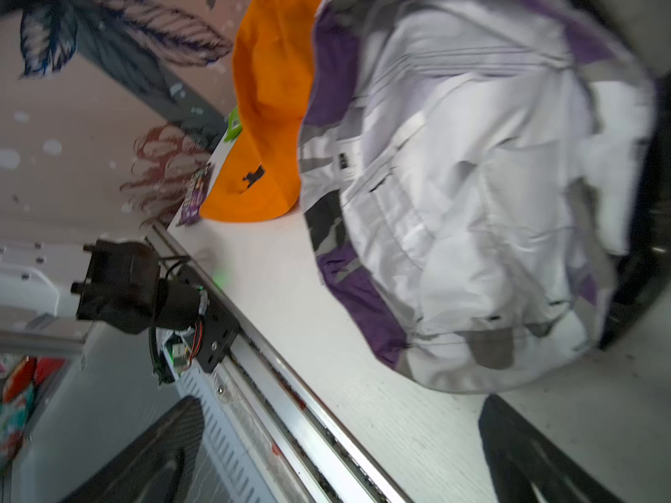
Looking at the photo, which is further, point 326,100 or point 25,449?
point 25,449

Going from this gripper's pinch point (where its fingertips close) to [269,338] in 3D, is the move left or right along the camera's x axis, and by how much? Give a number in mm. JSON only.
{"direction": "left", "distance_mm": 83}

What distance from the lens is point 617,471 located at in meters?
0.17

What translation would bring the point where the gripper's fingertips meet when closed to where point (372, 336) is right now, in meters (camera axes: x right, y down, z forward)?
(0.025, 0.009, 0.114)

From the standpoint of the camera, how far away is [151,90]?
562 mm

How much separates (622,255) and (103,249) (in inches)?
17.81

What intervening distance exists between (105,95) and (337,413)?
0.64 metres

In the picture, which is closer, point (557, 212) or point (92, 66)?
point (557, 212)

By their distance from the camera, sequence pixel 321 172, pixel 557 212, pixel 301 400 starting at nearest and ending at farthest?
pixel 557 212
pixel 321 172
pixel 301 400

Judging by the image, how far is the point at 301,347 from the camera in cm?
32.0

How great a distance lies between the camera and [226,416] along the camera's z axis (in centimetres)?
34.0

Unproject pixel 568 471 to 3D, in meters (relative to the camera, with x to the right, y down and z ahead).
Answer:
(0.052, 0.046, 0.063)

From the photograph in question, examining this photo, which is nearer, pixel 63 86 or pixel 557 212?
pixel 557 212

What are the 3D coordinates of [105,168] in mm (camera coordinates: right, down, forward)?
(-450, -151, 558)

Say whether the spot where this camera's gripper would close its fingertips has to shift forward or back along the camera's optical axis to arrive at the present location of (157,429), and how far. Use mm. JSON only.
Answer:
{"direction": "back", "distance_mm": 18}

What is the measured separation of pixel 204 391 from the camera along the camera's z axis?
373 mm

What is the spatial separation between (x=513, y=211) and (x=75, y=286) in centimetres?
39.5

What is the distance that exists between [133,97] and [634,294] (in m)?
0.74

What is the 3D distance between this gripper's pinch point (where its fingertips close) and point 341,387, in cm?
19.8

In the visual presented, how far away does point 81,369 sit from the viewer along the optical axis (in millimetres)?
582

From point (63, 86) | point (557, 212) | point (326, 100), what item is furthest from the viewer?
point (63, 86)

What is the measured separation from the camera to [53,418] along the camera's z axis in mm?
575

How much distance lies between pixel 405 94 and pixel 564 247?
0.14 m

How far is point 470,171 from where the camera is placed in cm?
18.5

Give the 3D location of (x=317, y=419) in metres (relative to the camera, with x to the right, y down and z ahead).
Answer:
(-0.017, 0.157, 0.285)

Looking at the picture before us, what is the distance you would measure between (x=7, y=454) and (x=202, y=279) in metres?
0.60

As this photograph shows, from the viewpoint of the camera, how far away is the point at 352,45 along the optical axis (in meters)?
0.20
